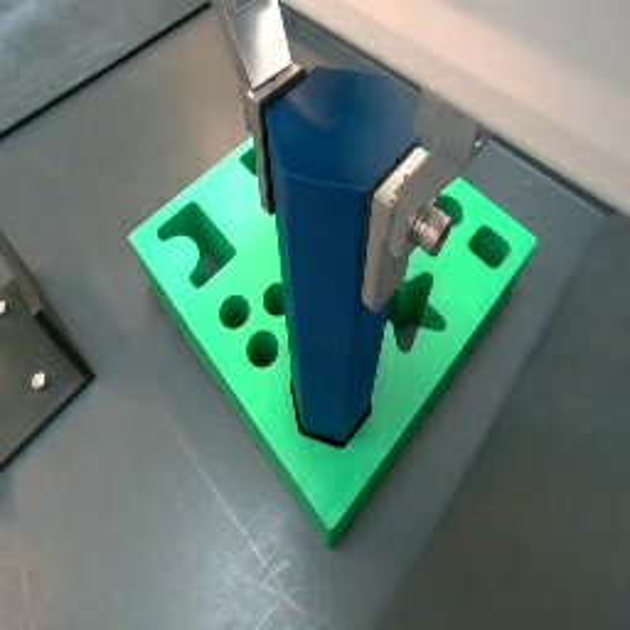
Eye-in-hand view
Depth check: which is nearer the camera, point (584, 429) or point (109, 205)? Point (584, 429)
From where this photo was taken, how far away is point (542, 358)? 29.1 centimeters
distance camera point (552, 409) 25.4 centimeters
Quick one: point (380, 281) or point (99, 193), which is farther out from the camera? Point (99, 193)
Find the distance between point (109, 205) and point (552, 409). 41.4 centimeters
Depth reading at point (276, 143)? 12.3 centimeters
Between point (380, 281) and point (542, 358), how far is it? 22.9 centimeters
